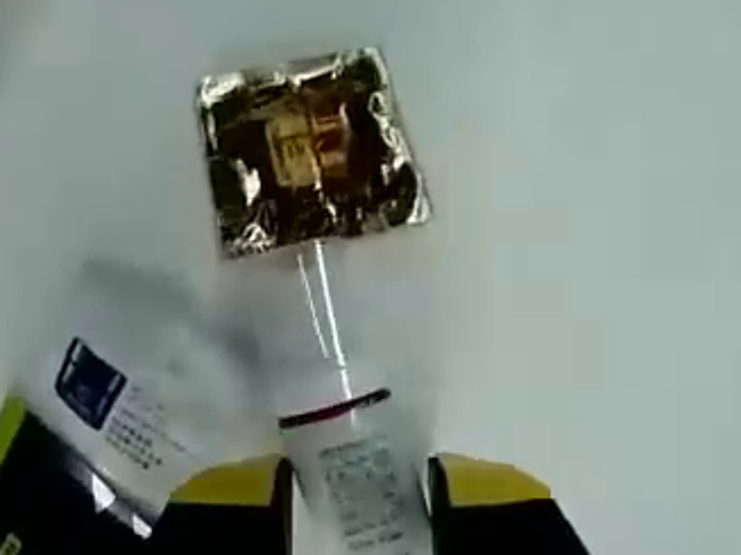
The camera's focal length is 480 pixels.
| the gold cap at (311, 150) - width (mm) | 62 |
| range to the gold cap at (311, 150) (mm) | 143 |
